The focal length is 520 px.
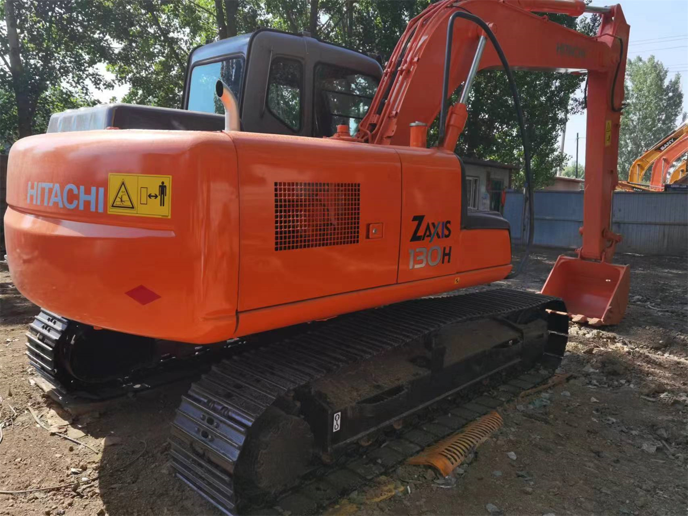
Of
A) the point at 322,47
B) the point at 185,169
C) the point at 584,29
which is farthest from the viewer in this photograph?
the point at 584,29

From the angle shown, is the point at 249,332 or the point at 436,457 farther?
the point at 436,457

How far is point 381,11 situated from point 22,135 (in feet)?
30.6

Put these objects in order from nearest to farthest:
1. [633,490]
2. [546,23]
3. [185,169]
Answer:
[185,169] < [633,490] < [546,23]

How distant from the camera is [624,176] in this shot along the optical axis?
56.8 metres

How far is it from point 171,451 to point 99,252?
106cm

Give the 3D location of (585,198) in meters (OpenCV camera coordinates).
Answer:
(2.85, -0.70, 6.21)

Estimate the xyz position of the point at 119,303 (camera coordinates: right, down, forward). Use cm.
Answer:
(-97, 20, 226)

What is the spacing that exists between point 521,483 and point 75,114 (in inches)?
135

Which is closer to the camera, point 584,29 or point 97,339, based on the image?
point 97,339

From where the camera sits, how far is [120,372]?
3895mm

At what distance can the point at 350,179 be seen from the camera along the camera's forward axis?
2.70 m

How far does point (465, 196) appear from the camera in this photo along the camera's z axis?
11.1ft

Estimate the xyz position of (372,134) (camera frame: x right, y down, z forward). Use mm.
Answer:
(192, -831, 3543)

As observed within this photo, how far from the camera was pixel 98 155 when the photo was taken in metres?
2.31

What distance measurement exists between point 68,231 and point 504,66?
3.07 metres

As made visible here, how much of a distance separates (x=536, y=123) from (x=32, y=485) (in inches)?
638

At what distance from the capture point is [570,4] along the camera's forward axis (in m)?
4.90

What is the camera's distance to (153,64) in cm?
1438

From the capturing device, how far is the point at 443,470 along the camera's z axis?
3.02 metres

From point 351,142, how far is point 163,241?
1.25 meters

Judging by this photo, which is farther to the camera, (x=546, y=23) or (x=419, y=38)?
(x=546, y=23)

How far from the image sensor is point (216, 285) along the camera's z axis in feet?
7.01
